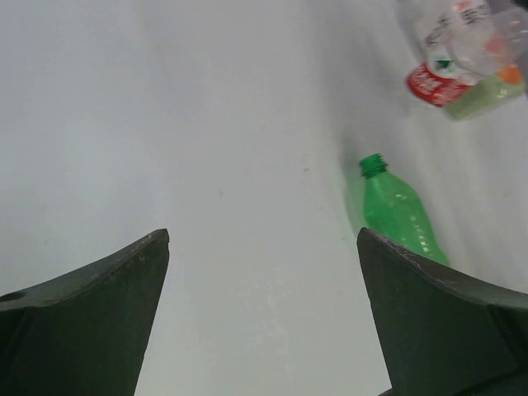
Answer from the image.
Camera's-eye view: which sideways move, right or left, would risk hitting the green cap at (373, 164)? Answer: right
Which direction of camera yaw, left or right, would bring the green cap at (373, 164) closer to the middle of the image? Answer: right
